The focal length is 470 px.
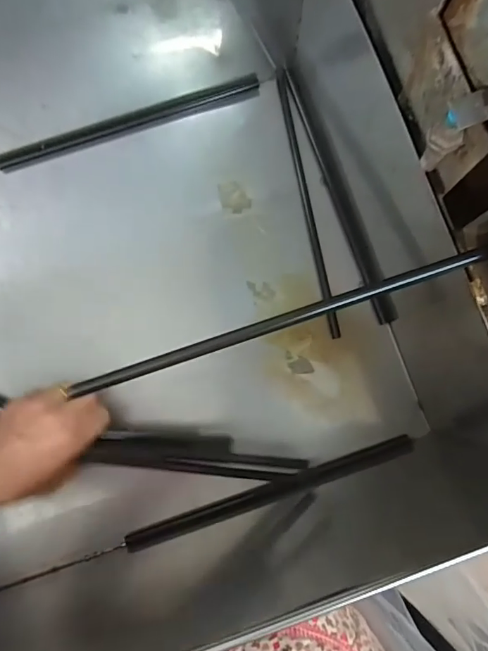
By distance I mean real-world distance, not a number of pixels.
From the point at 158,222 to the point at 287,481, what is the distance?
0.31 meters

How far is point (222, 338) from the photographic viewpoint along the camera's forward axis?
11.09 inches

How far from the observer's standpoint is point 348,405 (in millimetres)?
466

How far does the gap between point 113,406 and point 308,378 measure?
0.20 meters

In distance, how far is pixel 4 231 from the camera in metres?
0.48

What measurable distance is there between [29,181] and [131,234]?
0.371 ft

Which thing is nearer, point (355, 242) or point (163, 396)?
point (355, 242)

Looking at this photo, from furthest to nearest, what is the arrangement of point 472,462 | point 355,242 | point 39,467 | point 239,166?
point 239,166, point 355,242, point 472,462, point 39,467

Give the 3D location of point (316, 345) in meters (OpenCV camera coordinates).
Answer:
(0.072, 0.020, 0.467)

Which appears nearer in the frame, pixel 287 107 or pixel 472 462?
pixel 472 462

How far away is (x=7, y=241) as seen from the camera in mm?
481

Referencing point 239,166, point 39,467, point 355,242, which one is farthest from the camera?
point 239,166

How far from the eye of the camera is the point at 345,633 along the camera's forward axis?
0.36 meters

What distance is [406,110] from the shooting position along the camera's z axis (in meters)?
0.32

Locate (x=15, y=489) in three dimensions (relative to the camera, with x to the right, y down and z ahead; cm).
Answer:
(-17.7, 12.7, 36.5)

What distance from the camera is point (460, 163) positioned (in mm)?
279

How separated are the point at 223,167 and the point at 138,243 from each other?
127mm

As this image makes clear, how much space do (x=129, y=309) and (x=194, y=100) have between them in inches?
9.30

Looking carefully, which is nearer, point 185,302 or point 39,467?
point 39,467

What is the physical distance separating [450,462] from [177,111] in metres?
0.45

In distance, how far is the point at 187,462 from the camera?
42.8cm

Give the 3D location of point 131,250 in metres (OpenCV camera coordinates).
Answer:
(-0.126, -0.083, 0.527)

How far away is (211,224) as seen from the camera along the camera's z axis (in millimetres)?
543
